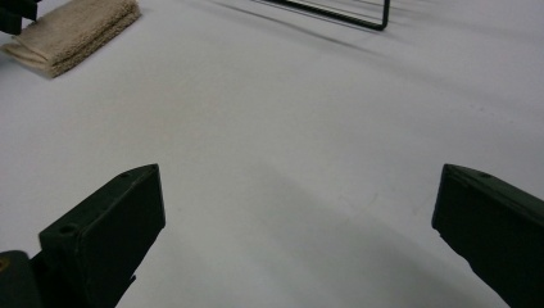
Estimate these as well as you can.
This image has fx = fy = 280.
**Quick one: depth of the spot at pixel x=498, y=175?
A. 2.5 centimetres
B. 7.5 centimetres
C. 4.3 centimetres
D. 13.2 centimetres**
D. 13.2 centimetres

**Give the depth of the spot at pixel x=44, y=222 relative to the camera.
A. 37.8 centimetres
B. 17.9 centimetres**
B. 17.9 centimetres

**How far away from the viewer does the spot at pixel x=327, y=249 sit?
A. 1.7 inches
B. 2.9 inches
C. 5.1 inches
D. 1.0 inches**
C. 5.1 inches

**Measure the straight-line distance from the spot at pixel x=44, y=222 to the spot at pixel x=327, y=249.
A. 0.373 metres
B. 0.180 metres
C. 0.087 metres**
B. 0.180 metres

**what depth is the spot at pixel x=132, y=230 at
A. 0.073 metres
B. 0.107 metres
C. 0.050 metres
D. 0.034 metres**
A. 0.073 metres

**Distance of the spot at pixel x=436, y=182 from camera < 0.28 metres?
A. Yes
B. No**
A. Yes

